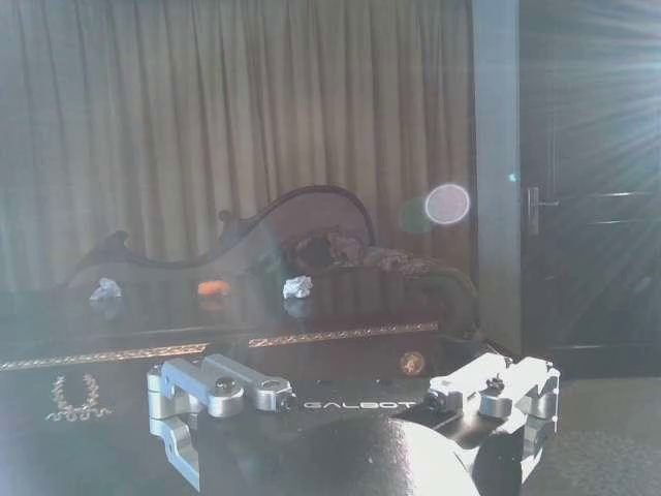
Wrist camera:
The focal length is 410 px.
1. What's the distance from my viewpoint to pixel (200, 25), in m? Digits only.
2.54
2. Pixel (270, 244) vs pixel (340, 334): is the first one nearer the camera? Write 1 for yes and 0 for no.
0
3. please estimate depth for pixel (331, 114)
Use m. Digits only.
2.74
